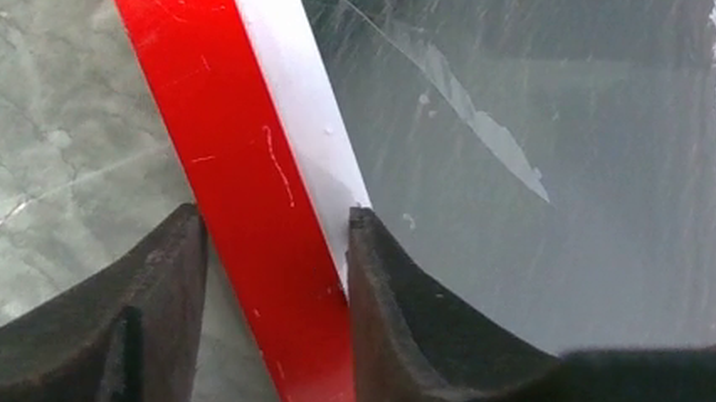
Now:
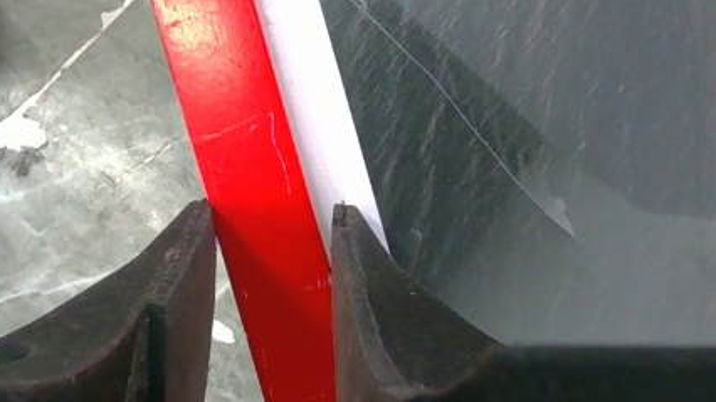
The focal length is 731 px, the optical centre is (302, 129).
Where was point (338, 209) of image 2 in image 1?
moved
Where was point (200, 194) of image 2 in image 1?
[73, 264]
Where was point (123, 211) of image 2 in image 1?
out of view
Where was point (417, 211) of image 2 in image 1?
hidden
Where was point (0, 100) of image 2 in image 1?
out of view
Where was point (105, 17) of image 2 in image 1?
out of view
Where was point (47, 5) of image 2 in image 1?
out of view
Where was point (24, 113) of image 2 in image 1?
out of view
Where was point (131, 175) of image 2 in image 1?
out of view
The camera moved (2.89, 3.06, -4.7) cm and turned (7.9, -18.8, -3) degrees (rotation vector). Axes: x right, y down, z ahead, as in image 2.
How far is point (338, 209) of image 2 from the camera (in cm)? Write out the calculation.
Same point in image 1: it moved, so can't triangulate
Estimated depth: about 13.8 cm
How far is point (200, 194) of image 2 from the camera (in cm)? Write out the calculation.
Same point in image 1: (73, 264)
Lens distortion: small
Corrected for the turn = (73, 264) rotated by (-7.9, 18.8, 3) degrees = (308, 357)
Shift in y = 357 - 194 = 163 px
Pixels from centre = 357 - 129 = 228 px
Depth = (focal length * move down - pixels from centre * move ahead) / shift = (731 * 3.06 - 228 * (-4.7)) / 163 = (2236.86 - (-1071.6)) / 163 = 3308.46 / 163 = 20.3 cm
